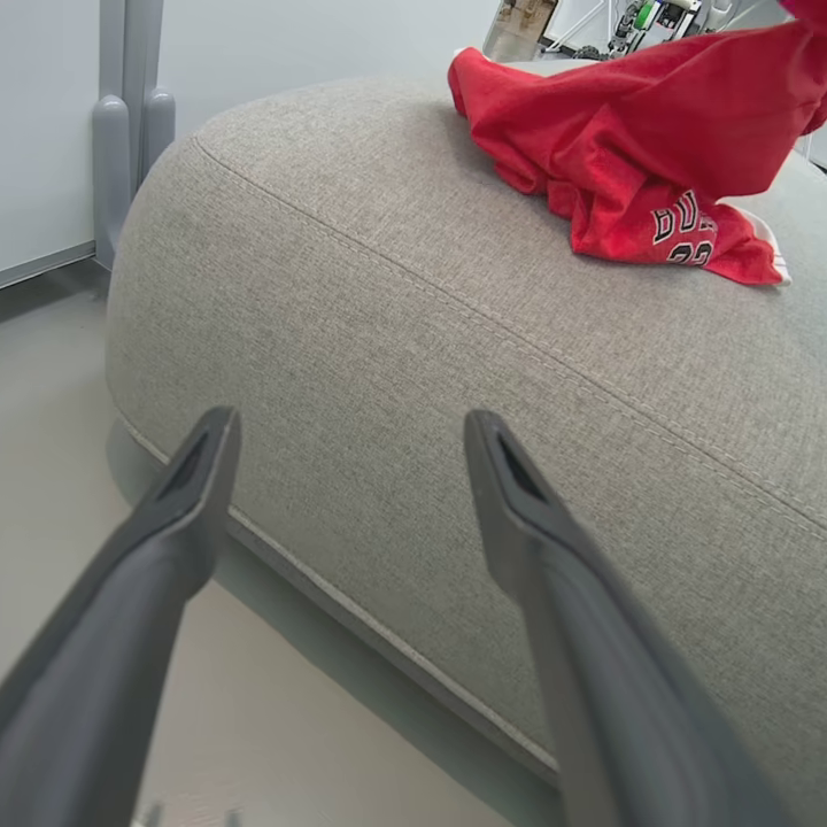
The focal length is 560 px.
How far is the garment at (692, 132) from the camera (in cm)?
28.8
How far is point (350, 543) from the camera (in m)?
0.34
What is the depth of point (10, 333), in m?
0.61
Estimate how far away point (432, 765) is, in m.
0.42
